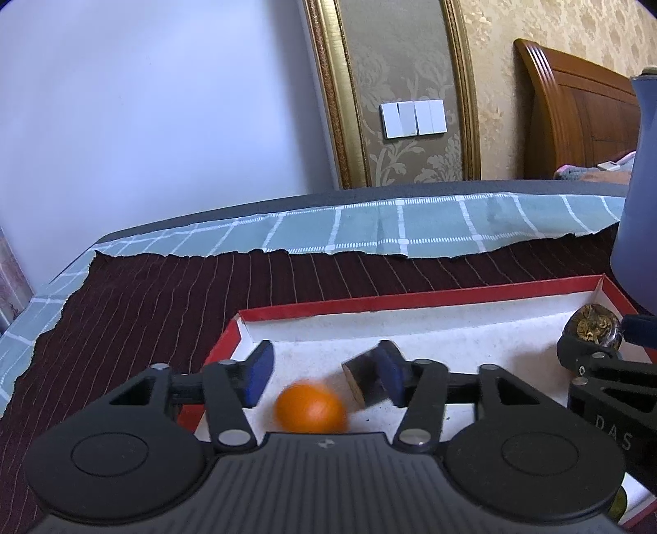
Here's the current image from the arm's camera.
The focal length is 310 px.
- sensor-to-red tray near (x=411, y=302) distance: 215 mm.
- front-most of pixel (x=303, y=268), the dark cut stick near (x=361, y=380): The dark cut stick near (x=361, y=380).
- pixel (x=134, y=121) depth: 656 mm.
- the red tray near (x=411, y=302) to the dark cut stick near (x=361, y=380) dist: 74 mm.
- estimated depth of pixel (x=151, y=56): 570 mm.
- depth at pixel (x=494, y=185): 447 mm.
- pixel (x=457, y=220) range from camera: 371 mm.
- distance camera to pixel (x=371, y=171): 732 mm.
